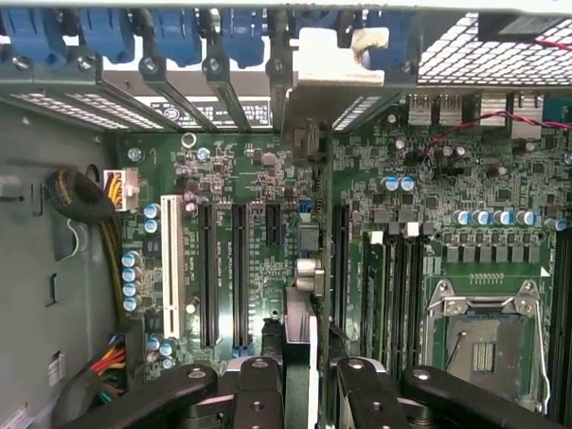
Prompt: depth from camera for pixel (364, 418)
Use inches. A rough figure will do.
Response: 3

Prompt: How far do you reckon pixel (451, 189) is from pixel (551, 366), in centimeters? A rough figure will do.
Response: 13

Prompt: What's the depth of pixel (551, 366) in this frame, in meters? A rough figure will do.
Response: 0.24

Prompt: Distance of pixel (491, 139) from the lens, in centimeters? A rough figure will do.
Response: 23

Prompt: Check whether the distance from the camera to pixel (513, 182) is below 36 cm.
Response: yes

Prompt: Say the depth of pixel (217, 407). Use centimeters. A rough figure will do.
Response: 9

